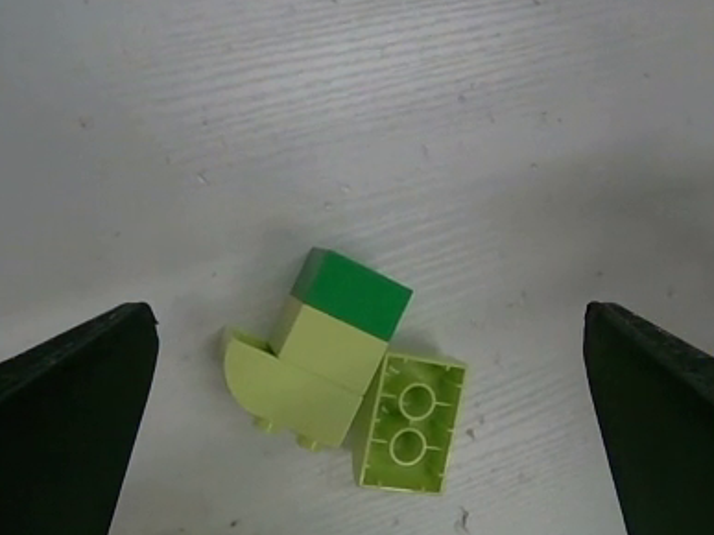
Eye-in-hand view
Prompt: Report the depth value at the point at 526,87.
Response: ~0.277 meters

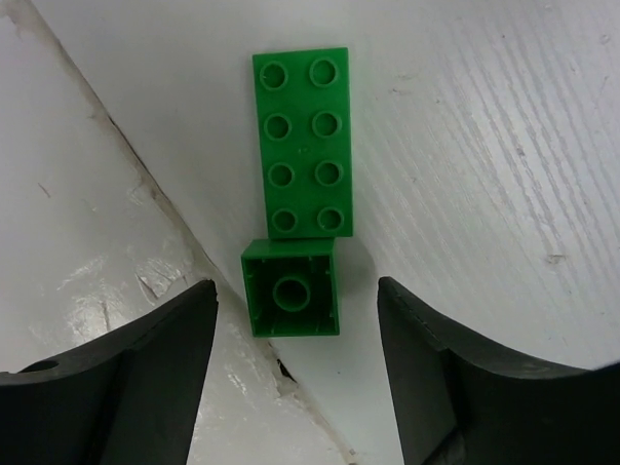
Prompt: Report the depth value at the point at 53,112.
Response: ~0.152 meters

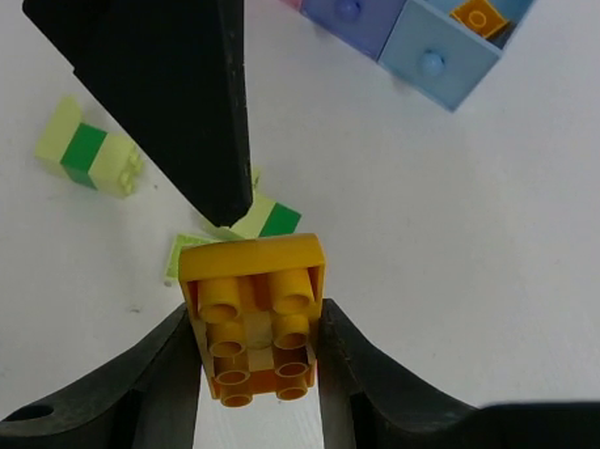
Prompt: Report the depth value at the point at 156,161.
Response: ~0.141 meters

